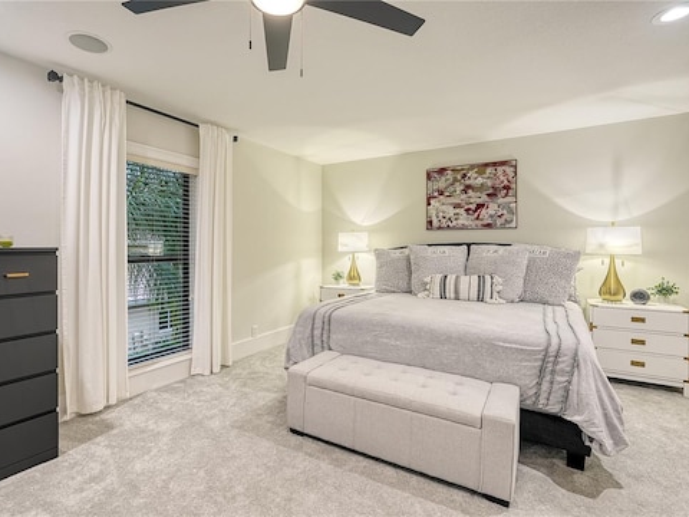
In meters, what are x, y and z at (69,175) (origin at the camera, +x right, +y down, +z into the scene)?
(-1.99, -0.60, 2.55)

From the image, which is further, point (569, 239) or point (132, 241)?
point (569, 239)

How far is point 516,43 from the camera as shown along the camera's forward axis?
243 centimetres

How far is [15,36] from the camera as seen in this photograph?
209cm

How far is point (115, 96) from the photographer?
9.19ft

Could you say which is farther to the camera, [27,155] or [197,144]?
[197,144]

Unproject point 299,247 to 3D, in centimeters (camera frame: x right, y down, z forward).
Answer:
(-65, -15, 520)

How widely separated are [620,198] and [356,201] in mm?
2922

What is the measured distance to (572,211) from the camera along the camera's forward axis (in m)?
4.27

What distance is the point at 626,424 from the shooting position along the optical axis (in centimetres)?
292

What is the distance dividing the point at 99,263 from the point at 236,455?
173 centimetres

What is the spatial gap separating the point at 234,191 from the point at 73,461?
2.86 m

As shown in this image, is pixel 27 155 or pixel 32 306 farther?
pixel 27 155

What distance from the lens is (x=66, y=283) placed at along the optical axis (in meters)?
2.53

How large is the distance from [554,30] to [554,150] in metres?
2.27

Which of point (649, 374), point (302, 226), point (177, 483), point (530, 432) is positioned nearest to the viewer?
point (177, 483)

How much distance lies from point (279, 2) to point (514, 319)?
2.45 m

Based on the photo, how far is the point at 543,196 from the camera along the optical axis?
4.39 m

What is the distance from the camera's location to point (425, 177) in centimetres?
496

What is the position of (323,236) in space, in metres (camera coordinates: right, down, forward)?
(-0.34, -0.34, 5.71)

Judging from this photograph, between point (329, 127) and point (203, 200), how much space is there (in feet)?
4.91

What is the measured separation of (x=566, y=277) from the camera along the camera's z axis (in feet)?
12.1

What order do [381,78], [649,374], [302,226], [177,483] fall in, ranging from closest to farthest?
1. [177,483]
2. [381,78]
3. [649,374]
4. [302,226]
